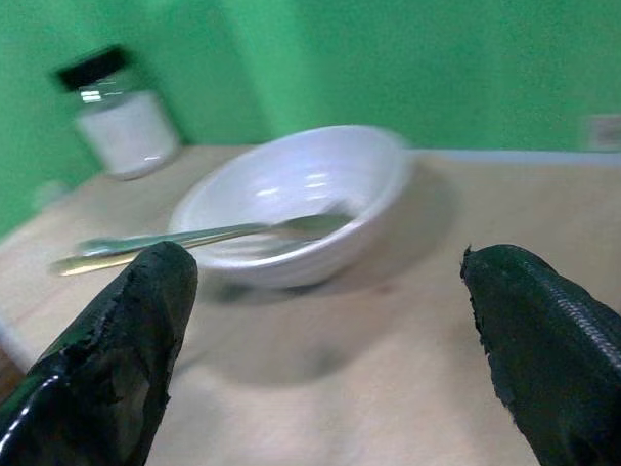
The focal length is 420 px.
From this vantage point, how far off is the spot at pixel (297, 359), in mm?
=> Approximately 220 millimeters
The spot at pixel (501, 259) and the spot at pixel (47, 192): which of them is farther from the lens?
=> The spot at pixel (47, 192)
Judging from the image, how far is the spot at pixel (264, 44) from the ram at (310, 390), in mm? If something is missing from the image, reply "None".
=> None
